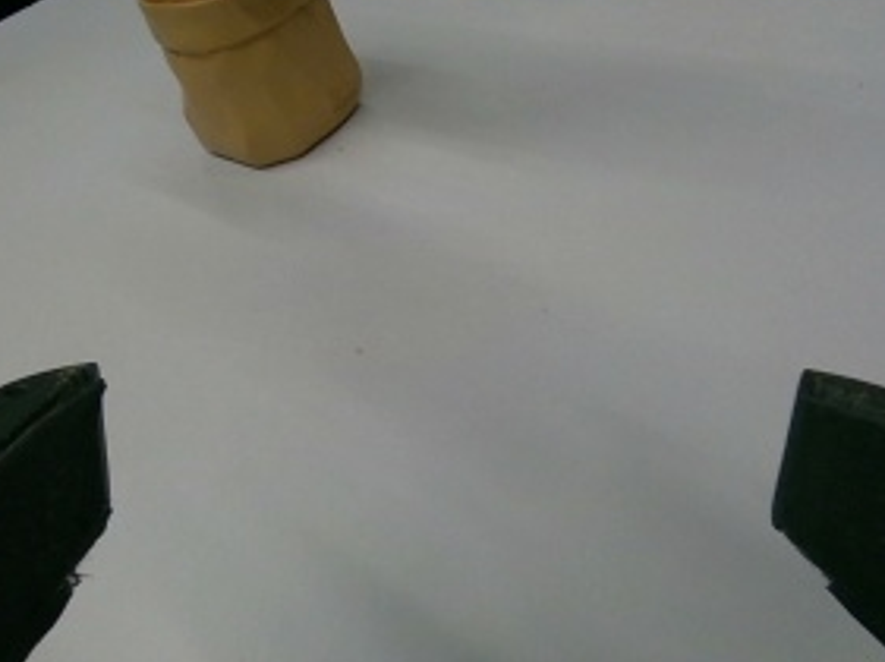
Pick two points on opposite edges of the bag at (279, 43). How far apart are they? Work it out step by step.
True size ~ 7.3 cm
Opposite edges: (181, 84), (336, 20)
Size in pixels = sqrt((336 - 181)**2 + (84 - 20)**2) = 168 px
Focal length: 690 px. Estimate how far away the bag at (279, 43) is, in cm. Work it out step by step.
Depth = focal length * true size / size in pixels = 690 * 7.3 / 168 = 30.0 cm
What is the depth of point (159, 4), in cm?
26.8
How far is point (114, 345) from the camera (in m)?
0.254
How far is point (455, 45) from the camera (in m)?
0.356
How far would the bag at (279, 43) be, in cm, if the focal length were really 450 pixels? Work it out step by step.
Depth = focal length * true size / size in pixels = 450 * 7.3 / 168 = 19.6 cm
